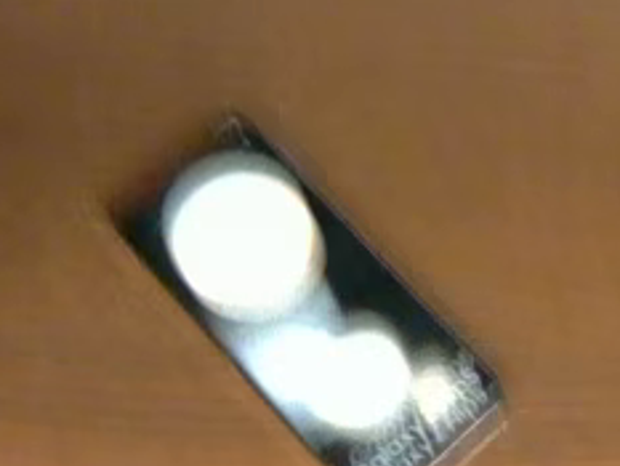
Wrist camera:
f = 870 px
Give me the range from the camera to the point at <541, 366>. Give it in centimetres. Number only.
32.2
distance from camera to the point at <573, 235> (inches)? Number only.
13.4
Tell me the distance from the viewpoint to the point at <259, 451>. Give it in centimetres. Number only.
33.0
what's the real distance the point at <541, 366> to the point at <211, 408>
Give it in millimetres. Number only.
127
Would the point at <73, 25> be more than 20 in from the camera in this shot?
no
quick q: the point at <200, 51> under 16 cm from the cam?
no
